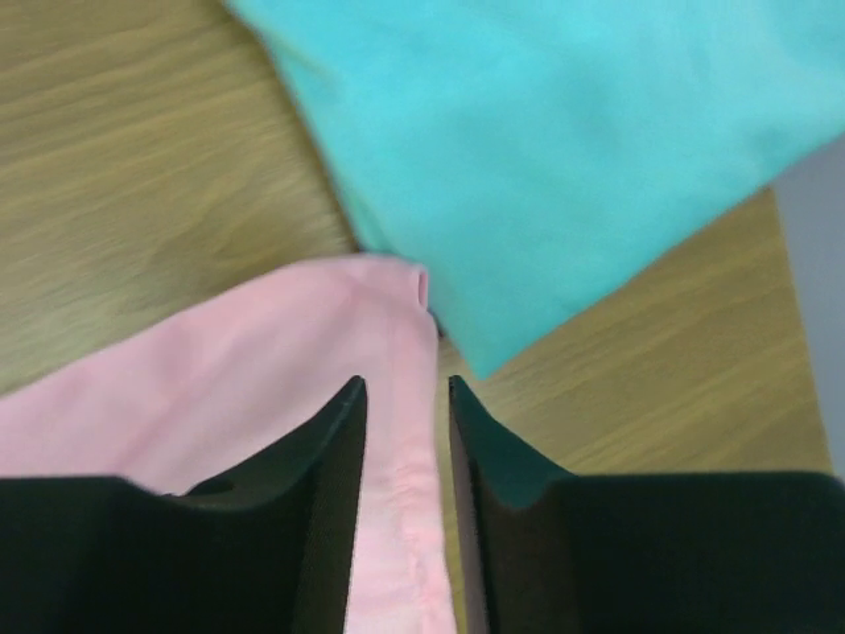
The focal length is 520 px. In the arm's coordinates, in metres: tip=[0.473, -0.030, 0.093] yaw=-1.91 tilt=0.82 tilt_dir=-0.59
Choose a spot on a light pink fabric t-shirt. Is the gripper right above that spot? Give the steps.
Light pink fabric t-shirt: pixel (180, 402)
Where the gripper would land: (367, 351)
Offset right in the image ~ -0.076 m
Offset up in the image ~ -0.016 m
Image right, in the arm's axes = (cos(yaw), sin(yaw)) = (cos(-1.91), sin(-1.91)) = (-0.333, -0.943)
Image up, in the arm's axes = (-sin(yaw), cos(yaw)) = (0.943, -0.333)
Move = offset right * image right + offset up * image up = -0.076 * (-0.333, -0.943) + (-0.016) * (0.943, -0.333) = (0.010, 0.077) m
Goal = tip + move = (0.473, -0.030) + (0.010, 0.077) = (0.483, 0.047) m
Distance to move = sqrt(0.010**2 + 0.077**2) = 0.078 m
Lined up (within 0.02 m)? 0.078 >= 0.02, so no
